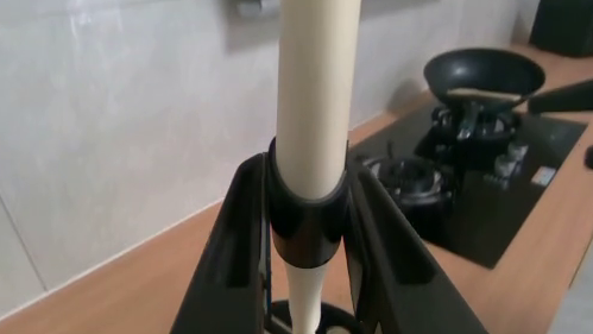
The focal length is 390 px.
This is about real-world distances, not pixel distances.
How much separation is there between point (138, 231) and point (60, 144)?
0.228 m

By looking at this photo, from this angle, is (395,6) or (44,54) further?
(395,6)

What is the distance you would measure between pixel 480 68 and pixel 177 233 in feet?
2.858

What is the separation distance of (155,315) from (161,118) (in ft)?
1.104

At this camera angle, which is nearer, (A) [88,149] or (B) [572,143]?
(A) [88,149]

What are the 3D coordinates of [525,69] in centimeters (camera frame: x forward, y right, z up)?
(95.7, 54.7, 23.2)

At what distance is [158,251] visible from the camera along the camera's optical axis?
690 millimetres

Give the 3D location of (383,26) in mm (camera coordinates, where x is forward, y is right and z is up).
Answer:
(967, 209, 340)

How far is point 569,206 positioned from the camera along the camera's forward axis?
697 millimetres

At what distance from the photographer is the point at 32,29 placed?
1.617 ft

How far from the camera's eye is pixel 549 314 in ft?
1.628

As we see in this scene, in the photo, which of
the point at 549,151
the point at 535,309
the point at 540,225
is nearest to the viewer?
the point at 535,309

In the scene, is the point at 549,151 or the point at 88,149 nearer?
the point at 88,149

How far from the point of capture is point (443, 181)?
0.747 meters

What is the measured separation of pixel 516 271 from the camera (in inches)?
22.06

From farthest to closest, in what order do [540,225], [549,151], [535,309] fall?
[549,151], [540,225], [535,309]

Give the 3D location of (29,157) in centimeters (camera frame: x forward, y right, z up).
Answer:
(53.2, -38.5, 1.4)

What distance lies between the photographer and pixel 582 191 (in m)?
0.739

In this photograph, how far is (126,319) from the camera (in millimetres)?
545

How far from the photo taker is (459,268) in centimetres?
56.2

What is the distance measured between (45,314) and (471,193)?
753 millimetres

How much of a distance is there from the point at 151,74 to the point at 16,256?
1.171ft

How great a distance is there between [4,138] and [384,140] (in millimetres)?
746
